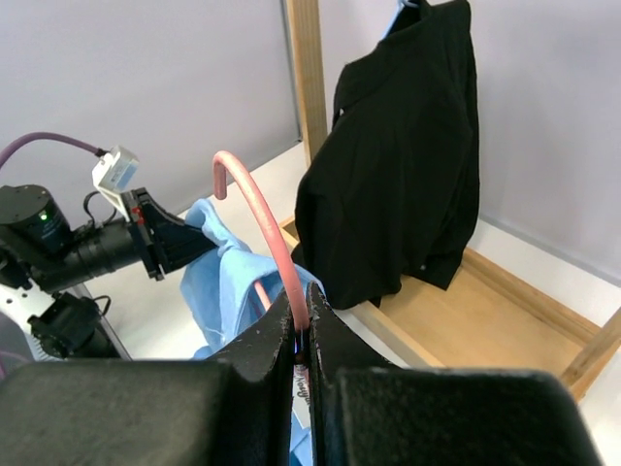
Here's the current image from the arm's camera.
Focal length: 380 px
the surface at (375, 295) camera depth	25.0 in
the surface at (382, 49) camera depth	17.6 in
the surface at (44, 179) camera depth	29.8 in
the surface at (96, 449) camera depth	1.2 in
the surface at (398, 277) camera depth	24.6 in
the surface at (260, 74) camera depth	38.7 in
